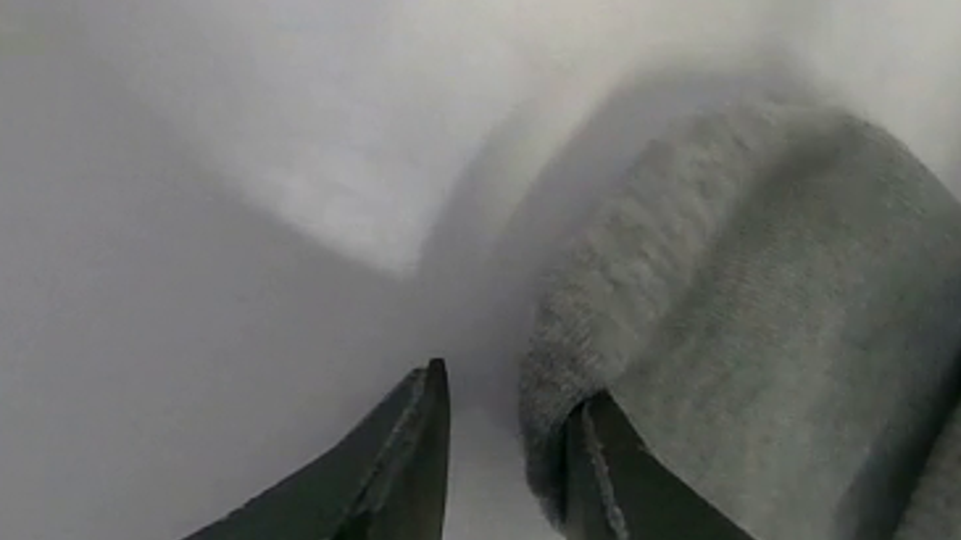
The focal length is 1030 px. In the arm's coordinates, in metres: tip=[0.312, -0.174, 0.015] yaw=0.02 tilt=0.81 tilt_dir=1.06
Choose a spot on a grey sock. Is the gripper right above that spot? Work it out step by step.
Grey sock: at (775, 291)
Where the gripper would land: (482, 379)
Gap right in the picture ≈ 0.052 m
Gap up in the picture ≈ 0.010 m
Picture right, in the arm's axes = (cos(yaw), sin(yaw)) = (cos(0.02), sin(0.02)) = (1.000, 0.020)
Picture up, in the arm's axes = (-sin(yaw), cos(yaw)) = (-0.020, 1.000)
Move = gap right · picture right + gap up · picture up = 0.052 · (1.000, 0.020) + 0.010 · (-0.020, 1.000) = (0.052, 0.011) m
Goal = tip + move = (0.312, -0.174) + (0.052, 0.011) = (0.364, -0.163) m
Distance to move = √(0.052² + 0.011²) = 0.053 m
Lined up (within 0.02 m)? 0.053 ≥ 0.02, so no
